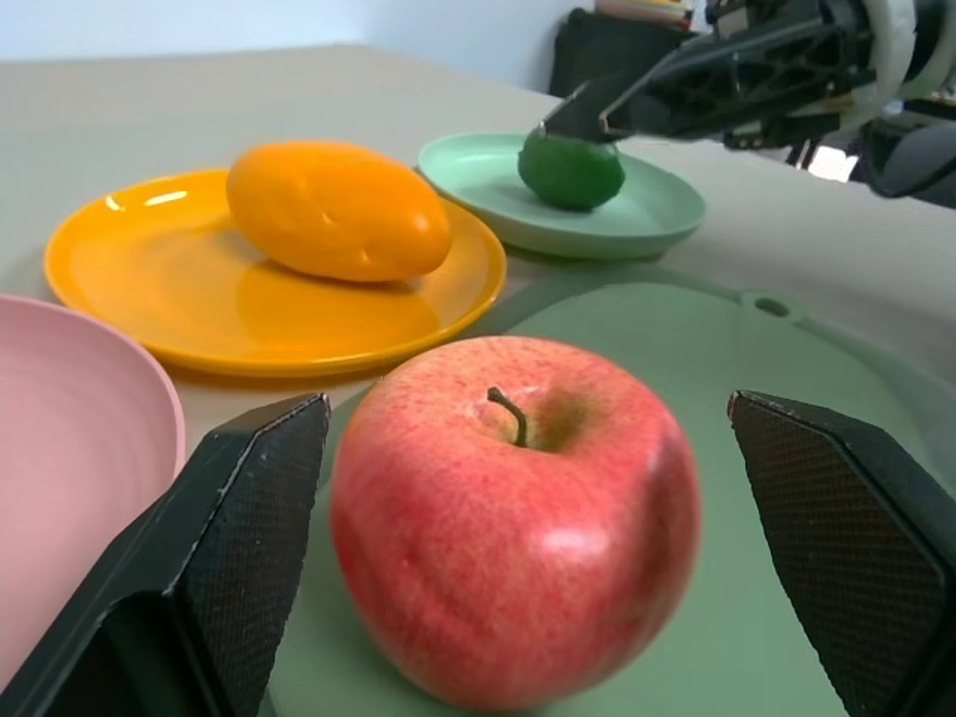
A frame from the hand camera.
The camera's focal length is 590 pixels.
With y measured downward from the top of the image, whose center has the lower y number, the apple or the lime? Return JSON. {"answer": "the lime"}
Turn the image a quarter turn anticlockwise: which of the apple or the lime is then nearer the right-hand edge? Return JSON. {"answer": "the apple"}
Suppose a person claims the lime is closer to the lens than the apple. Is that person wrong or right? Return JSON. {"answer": "wrong"}
